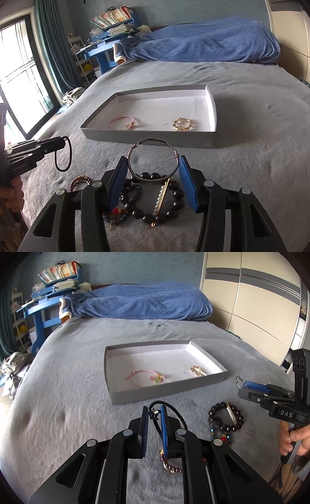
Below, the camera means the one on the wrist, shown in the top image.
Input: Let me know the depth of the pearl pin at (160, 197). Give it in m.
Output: 0.149 m.
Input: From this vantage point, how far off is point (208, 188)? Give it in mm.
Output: 67 mm.
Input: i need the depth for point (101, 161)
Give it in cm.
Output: 22.9 cm.
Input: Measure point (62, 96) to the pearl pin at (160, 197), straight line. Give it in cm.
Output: 218.9 cm.
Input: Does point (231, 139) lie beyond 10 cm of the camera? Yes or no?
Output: Yes.
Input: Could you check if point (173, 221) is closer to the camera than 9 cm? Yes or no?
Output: No.
